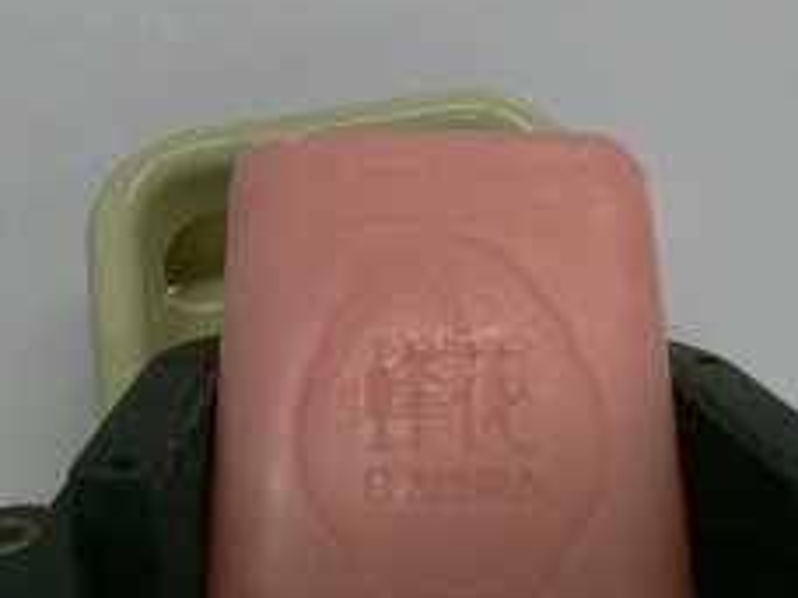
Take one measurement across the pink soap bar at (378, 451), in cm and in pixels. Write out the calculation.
Physical size ~ 4.5 cm
Endpoints: (218, 451), (673, 451)
Apparent size = 673 - 218 = 455 px
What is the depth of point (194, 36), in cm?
18.0
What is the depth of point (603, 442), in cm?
7.2
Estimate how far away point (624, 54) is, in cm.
18.0
